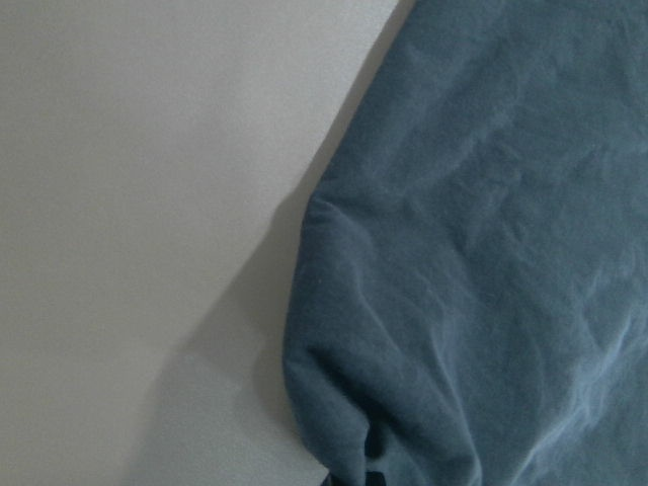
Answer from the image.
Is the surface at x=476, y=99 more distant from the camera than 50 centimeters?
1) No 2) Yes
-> 1)
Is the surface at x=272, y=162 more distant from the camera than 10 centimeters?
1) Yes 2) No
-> 1)
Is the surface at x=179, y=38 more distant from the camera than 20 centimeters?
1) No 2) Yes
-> 1)
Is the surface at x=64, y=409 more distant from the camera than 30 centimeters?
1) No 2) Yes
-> 1)
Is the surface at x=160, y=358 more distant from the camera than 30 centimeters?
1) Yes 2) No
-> 2)
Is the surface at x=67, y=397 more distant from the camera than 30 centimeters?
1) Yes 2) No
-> 2)
